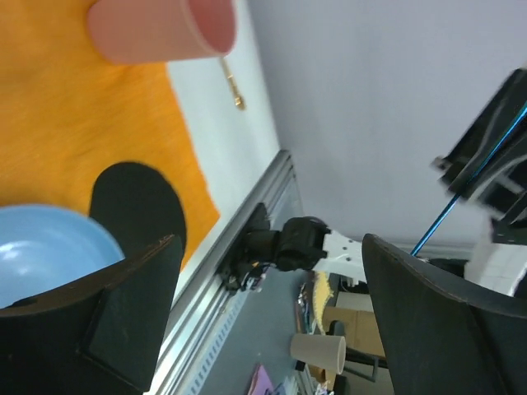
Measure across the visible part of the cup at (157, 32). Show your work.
Actual span ≈ 14.3 cm
Edge pixels: (88, 32), (236, 32)
Span in the image = 236 - 88 = 148 px
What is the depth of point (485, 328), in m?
0.061
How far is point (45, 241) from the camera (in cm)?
26.8
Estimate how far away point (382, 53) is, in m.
0.628
